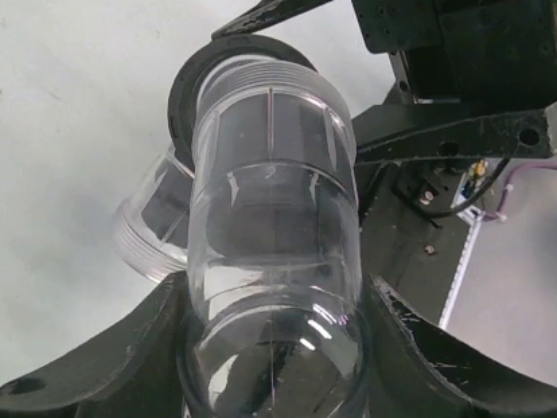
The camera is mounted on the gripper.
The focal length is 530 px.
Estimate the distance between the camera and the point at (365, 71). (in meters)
approx. 0.579 m
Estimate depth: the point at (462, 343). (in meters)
approx. 0.096 m
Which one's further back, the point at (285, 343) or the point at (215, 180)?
the point at (215, 180)
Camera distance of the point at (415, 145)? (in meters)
approx. 0.226 m
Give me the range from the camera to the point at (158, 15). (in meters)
approx. 0.460 m
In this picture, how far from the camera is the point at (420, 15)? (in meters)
approx. 0.234 m
